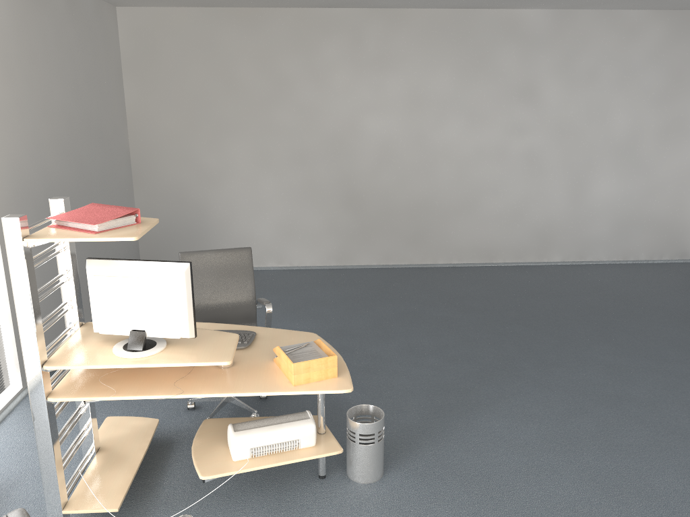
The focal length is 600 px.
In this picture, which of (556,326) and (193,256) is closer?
(193,256)

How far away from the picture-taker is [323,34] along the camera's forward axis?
6664mm

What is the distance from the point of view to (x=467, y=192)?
23.7ft

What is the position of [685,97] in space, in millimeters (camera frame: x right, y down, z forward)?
(4035, -1904, 7078)

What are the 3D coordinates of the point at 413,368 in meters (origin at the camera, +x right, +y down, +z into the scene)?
(0.53, 0.86, 4.65)

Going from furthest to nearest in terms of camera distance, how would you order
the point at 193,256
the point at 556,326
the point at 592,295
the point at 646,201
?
the point at 646,201
the point at 592,295
the point at 556,326
the point at 193,256

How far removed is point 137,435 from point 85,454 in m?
0.31

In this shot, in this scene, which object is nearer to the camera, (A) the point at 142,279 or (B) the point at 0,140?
(A) the point at 142,279

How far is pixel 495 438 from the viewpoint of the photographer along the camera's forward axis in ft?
12.1

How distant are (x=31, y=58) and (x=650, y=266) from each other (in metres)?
6.98

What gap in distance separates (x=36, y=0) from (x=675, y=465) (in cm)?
543

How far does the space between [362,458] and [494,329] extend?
257cm

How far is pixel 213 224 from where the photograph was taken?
23.5 feet

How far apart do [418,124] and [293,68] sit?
1576 millimetres

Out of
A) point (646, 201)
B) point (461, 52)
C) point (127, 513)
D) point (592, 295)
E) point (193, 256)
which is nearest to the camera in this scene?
point (127, 513)

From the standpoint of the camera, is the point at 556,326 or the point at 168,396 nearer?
the point at 168,396

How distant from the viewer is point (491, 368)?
4.65 metres

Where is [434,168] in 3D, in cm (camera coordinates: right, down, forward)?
(107, -107, 713)

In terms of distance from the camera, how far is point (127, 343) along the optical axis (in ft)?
9.43

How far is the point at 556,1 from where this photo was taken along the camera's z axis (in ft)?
20.2

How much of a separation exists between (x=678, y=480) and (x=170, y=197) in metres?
5.74

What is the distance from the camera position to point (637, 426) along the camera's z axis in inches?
151

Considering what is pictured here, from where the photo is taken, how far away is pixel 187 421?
3897 mm
